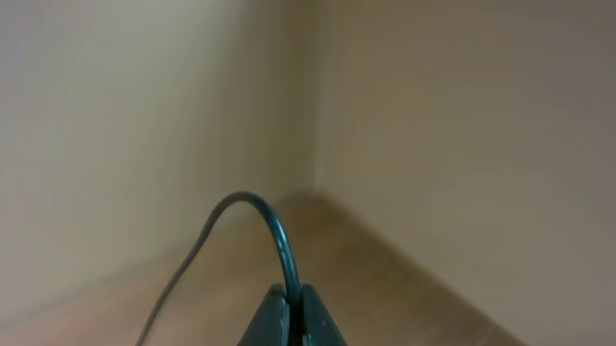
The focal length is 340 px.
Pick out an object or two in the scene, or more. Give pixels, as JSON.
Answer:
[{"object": "dark cable", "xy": [265, 218]}]

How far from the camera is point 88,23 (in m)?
0.455

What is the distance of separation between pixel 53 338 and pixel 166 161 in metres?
0.374

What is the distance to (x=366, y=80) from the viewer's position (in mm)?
683

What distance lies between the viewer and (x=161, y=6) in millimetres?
506

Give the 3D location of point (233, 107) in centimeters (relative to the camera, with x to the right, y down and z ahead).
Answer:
(-14.8, -12.9, 66.9)

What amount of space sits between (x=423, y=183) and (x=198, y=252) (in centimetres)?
50.6

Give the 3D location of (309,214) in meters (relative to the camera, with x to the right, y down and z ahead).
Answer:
(0.002, 0.106, 0.882)

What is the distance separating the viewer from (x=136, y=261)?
686 millimetres

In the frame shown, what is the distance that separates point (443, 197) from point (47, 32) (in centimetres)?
66.4

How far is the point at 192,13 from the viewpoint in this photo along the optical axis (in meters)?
0.538

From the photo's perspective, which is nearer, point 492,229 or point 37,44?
point 37,44

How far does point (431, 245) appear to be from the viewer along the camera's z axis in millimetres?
698

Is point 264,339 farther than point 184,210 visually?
No

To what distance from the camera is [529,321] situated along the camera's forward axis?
23.05 inches

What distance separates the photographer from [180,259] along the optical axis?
747 mm

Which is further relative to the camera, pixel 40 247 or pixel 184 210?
pixel 184 210

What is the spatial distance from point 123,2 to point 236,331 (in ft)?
1.848
